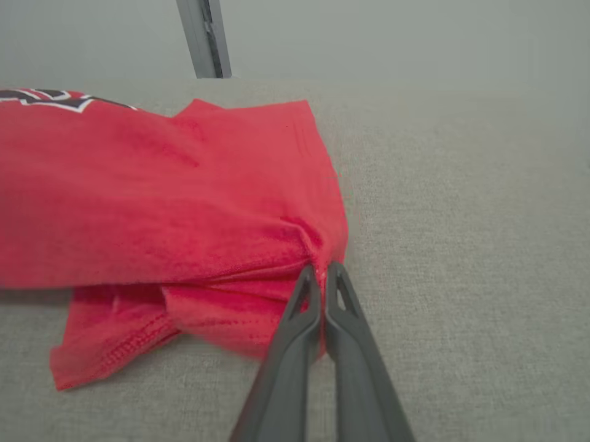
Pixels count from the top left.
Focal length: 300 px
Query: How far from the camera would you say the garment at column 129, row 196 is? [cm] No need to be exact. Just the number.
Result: 14
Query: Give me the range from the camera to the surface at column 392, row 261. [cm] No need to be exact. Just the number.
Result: 16
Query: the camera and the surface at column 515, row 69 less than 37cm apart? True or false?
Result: false
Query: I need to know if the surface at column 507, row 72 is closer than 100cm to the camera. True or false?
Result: true
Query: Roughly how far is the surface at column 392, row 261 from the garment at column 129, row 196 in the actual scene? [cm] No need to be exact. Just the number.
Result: 13
